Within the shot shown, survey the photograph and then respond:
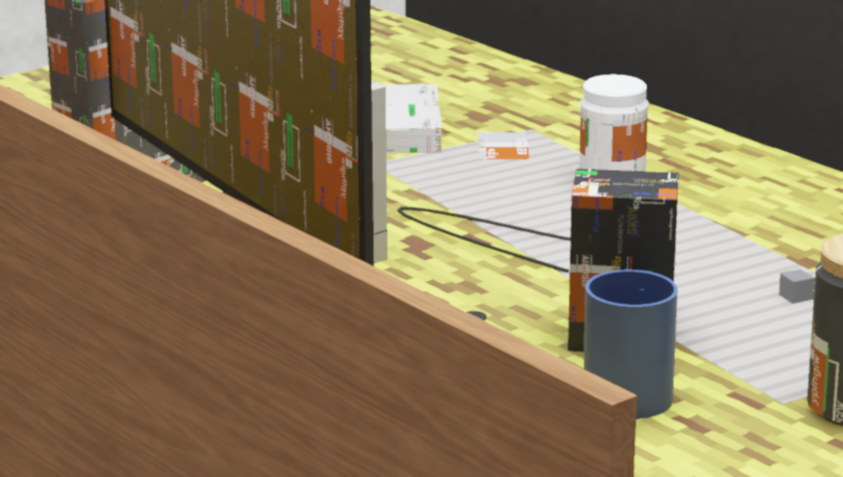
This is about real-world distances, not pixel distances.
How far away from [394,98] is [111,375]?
837 mm

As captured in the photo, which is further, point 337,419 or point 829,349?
point 829,349

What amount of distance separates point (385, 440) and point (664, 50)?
1311 millimetres

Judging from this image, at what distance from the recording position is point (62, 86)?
7.506ft

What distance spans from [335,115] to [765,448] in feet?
1.436

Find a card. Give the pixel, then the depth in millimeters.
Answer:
(503,146), 2502 millimeters

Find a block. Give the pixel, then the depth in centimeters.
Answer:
(796, 286), 210.3 centimeters

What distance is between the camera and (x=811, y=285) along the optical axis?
2110 mm

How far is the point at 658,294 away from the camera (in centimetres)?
191.8

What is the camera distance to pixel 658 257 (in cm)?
197.1

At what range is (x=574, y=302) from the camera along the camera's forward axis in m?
1.997

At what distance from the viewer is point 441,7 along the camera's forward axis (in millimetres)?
3060

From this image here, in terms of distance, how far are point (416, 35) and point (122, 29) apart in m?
0.747

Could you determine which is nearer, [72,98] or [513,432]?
[513,432]

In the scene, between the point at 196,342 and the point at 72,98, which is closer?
the point at 196,342

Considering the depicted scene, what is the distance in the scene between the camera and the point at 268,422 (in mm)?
1633

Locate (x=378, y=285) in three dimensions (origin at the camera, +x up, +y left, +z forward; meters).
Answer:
(-0.031, 0.028, 1.489)

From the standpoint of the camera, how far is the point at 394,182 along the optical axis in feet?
7.891

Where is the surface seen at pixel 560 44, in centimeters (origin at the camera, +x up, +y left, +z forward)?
(24.4, -17.4, 289.0)
